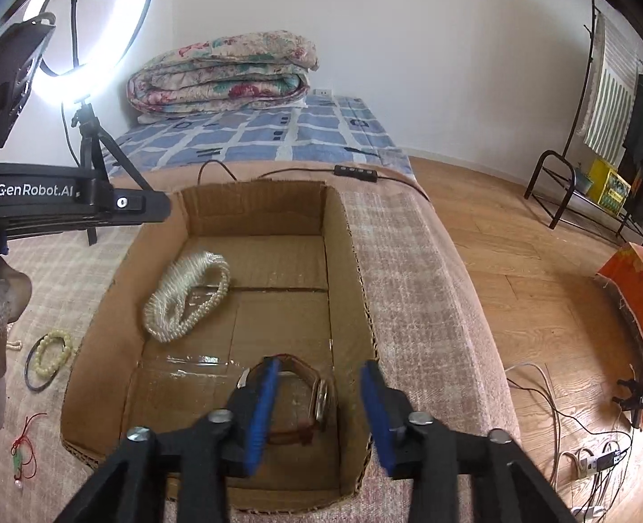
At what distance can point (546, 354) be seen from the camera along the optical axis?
0.562 meters

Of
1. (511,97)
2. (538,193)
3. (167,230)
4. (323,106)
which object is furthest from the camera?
(538,193)

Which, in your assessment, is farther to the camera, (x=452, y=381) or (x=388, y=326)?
(x=388, y=326)

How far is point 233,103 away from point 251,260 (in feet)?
2.974

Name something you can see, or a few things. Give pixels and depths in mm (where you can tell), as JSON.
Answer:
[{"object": "thin black bangle", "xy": [33, 371]}, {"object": "red cord pendant", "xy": [22, 447]}, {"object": "brown-strapped wristwatch", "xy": [313, 398], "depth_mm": 142}, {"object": "box", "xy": [260, 214], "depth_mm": 282}, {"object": "pale bead bracelet", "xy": [53, 346]}]

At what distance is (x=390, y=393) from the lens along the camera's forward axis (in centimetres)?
8.1

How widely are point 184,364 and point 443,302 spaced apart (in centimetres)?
22.2

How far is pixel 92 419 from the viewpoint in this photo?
0.344ft

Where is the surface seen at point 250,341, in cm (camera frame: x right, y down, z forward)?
(-5.4, 6.0, 19.9)

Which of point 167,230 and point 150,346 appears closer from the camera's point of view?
point 150,346

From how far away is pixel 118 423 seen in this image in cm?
12.7

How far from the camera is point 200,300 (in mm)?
222

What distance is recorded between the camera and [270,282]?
243mm

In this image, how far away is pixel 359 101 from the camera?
3.783 ft

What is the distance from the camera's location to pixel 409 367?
189mm

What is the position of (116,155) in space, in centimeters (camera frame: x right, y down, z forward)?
(-29.7, -16.7, 30.3)

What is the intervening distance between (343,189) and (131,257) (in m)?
0.296

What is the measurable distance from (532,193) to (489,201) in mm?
602
